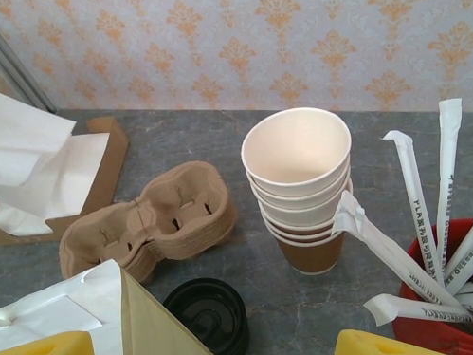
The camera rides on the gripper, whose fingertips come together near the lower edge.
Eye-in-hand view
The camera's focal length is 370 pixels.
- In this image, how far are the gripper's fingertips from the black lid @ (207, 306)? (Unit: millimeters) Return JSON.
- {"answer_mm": 313}
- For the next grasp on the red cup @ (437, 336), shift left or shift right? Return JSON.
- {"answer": "right"}
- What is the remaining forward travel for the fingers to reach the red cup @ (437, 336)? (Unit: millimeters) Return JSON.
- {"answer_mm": 133}
